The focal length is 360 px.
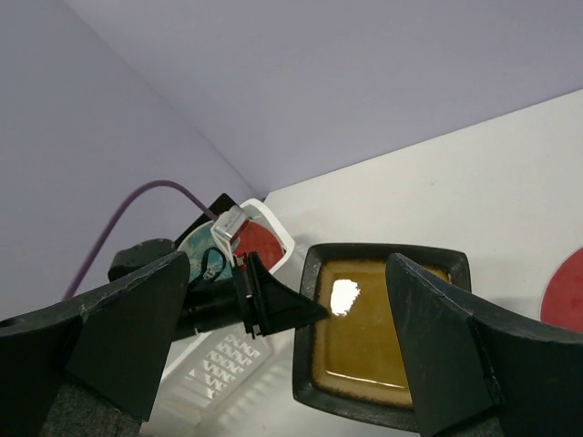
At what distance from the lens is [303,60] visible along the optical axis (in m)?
0.738

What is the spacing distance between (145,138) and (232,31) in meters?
0.370

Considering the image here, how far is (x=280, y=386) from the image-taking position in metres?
0.567

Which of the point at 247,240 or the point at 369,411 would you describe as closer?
the point at 369,411

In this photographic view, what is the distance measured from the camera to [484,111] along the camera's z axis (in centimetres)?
67.7

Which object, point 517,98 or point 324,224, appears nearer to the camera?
point 517,98

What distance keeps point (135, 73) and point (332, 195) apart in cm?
61.1

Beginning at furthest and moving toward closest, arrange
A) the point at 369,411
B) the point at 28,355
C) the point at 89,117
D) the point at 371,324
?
1. the point at 89,117
2. the point at 371,324
3. the point at 369,411
4. the point at 28,355

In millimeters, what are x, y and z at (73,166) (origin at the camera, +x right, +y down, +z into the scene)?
(-511, -113, 800)

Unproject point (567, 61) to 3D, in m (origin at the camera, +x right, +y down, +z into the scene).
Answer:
(0.428, -0.247, 0.564)

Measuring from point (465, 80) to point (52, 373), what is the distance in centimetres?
73.0

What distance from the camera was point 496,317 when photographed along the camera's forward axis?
80 millimetres

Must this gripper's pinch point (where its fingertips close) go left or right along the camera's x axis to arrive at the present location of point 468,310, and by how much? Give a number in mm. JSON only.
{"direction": "right", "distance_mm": 46}

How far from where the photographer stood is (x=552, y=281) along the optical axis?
1.228ft

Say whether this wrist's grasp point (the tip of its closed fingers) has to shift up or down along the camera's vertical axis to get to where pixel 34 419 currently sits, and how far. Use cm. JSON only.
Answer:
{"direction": "down", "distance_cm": 2.0}

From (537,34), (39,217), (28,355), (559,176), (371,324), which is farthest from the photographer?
(39,217)

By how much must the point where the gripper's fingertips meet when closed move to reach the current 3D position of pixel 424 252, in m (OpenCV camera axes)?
(0.143, 0.021, 0.240)

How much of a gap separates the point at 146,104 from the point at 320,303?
78.2 cm

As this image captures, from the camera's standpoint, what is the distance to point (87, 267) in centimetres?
78.1

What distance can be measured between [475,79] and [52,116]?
87.9 cm

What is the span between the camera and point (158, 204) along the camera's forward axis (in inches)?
36.56

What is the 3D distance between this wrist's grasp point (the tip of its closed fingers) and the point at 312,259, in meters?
0.303

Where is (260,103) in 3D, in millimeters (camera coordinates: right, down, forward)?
(-96, -275, 871)

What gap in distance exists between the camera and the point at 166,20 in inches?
31.00

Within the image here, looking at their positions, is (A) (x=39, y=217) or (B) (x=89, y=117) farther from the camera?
(B) (x=89, y=117)

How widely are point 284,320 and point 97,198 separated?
2.078ft

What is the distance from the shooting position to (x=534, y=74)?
596mm
